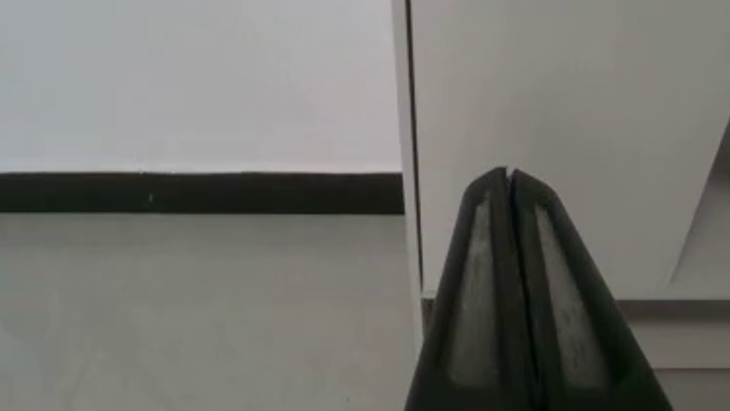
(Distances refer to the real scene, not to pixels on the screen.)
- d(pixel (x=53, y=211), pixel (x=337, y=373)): 55.5 cm.
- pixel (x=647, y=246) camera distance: 63.3 cm.
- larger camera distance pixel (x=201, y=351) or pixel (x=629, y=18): Pixel (x=201, y=351).
